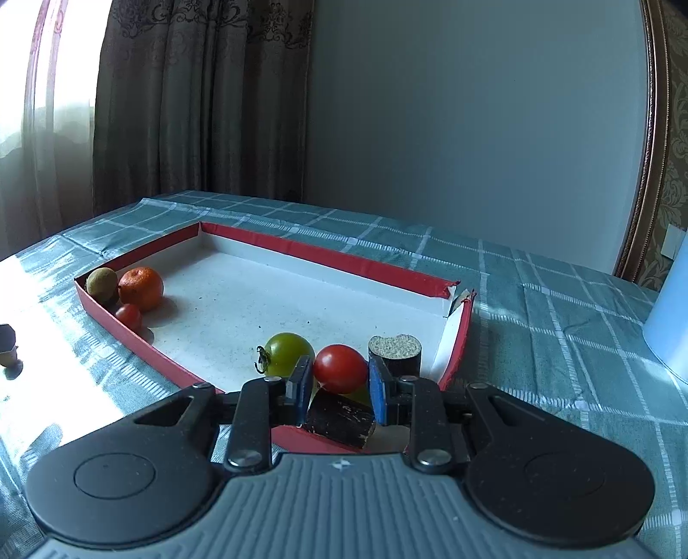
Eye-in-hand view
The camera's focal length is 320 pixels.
Operator: Tell me how far it is between the red tomato at pixel x=340, y=369 and the green tomato at pixel x=287, y=354. [cm]
Robot: It's about 4.9 centimetres.
Operator: the red tray at pixel x=327, y=259 further from lens than the green tomato at pixel x=287, y=354
Robot: yes
Operator: Am I right that point x=354, y=281 is closer to the camera than the red tomato at pixel x=340, y=369, or not?
Robot: no
Operator: Answer this for the image: point x=220, y=142 closer to the camera than point x=264, y=261?
Robot: no
Operator: Can you tell how far point x=334, y=433 is from the camera in cm?
Robot: The depth is 14.0 centimetres.
Operator: how far apart the red tray at pixel x=327, y=259 and point x=472, y=355
[cm]
Robot: Approximately 16.6 centimetres.
Operator: distance from point x=264, y=261 to point x=334, y=433 in cm?
Robot: That's roughly 24.3 centimetres.
Operator: Depth to point x=472, y=355, please. [cm]
Robot: Roughly 24.2 centimetres from the viewpoint.
